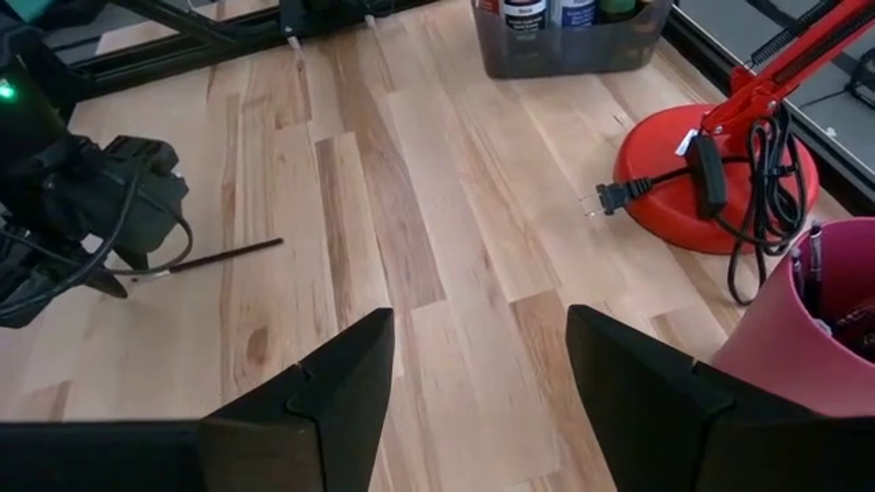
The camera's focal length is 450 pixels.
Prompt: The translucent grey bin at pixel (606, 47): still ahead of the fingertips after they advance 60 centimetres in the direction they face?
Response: no

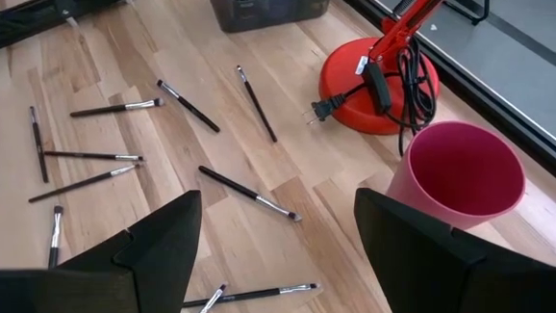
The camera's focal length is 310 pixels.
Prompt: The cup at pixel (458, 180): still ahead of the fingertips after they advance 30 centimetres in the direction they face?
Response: no

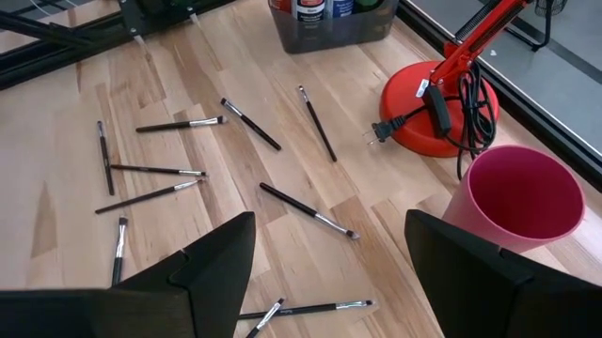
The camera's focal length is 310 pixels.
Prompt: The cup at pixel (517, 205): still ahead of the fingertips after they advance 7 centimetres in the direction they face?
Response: yes

